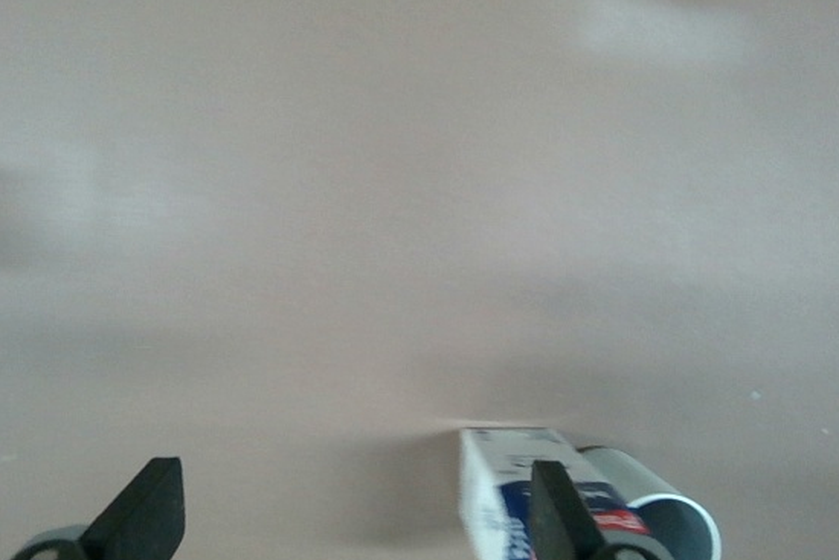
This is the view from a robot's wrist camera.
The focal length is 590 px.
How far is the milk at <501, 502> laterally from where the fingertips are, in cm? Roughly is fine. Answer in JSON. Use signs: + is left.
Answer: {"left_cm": -8}
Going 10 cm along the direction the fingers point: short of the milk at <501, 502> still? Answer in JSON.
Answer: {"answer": true}
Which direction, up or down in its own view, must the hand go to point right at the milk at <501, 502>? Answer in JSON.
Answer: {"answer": "down"}
